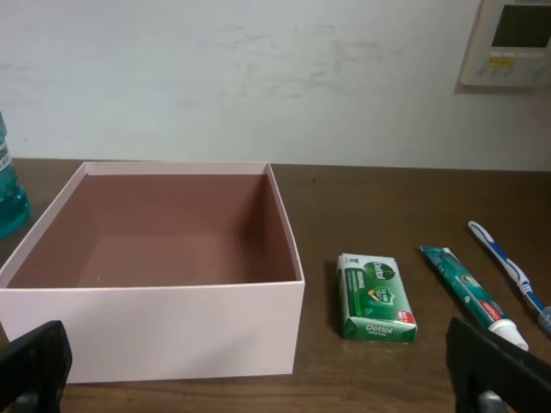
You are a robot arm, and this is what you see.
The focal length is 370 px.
<question>Reading the camera's view from left to right, is the gripper reached before the toothpaste tube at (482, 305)? Format: JSON</question>
<answer>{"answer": "yes"}</answer>
<question>If the green packet at (374, 305) tows the toothpaste tube behind it, which way is the pair heading in the image, left or right? Format: JSON</question>
<answer>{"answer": "left"}</answer>
<question>Which direction in the picture, right or left, would the green packet at (374, 305) travel if it were pushed directly away from the gripper? Format: JSON</question>
<answer>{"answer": "right"}</answer>
<question>Suppose the left side of the image were blacked out. Would the part of the container at (153, 262) be hidden? Format: JSON</question>
<answer>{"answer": "yes"}</answer>
